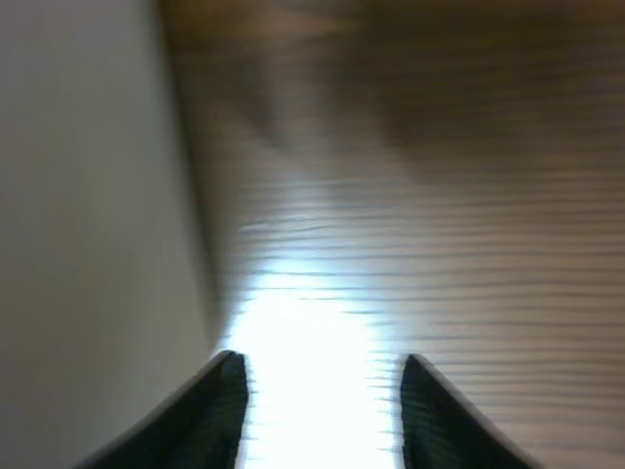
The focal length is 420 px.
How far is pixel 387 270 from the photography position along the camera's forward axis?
0.152 metres

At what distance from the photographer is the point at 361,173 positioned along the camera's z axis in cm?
14.4

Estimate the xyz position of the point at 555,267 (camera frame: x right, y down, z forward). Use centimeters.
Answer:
(8.6, 1.2, 14.7)

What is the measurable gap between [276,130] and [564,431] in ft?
0.525

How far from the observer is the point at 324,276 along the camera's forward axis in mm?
155

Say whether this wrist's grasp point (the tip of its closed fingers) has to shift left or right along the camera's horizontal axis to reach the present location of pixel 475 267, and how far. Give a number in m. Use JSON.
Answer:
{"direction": "right", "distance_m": 0.057}

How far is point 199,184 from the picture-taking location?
5.89 inches

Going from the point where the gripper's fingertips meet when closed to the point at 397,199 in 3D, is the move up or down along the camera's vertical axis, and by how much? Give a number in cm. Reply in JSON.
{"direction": "up", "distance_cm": 4.6}

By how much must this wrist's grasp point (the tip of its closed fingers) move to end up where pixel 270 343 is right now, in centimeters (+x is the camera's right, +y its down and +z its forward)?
(-1.7, 0.8, 7.0)

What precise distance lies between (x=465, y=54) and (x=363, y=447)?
153 millimetres

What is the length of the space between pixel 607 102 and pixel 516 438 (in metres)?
0.129

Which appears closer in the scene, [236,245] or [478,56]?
[478,56]

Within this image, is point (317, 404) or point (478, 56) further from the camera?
point (317, 404)

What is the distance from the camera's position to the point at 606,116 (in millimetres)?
132

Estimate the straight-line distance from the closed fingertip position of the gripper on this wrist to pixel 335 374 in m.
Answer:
0.074

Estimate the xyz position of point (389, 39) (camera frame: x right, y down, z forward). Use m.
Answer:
(0.024, -0.061, 0.132)

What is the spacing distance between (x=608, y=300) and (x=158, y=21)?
0.596 ft

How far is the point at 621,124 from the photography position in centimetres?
13.3

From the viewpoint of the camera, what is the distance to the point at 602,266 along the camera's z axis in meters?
0.145

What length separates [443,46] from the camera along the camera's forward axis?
0.131 m

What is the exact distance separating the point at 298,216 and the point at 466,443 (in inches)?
3.96

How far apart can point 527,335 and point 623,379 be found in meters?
0.041

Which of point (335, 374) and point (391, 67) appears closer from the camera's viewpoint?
point (391, 67)

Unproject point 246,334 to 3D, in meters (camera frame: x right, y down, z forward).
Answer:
(-0.025, 0.039, 0.164)

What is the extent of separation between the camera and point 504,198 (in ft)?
0.466
